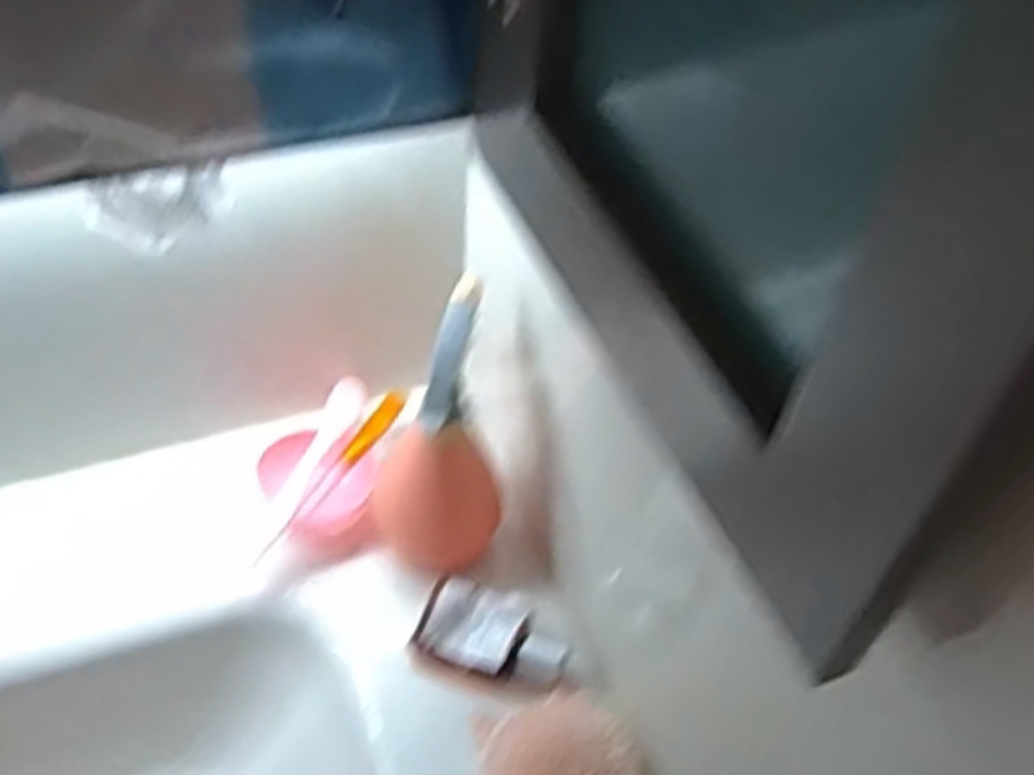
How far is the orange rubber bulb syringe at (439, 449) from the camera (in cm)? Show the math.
Opposite edges: (456, 284), (483, 561)
Actual size ≈ 16.6 cm
Size in the image = sqrt((483 - 456)^2 + (561 - 284)^2) = 278 px
Focal length ≈ 1110 px
Depth = focal length * actual size / size in the image = 1110 * 16.6 / 278 = 66.3 cm
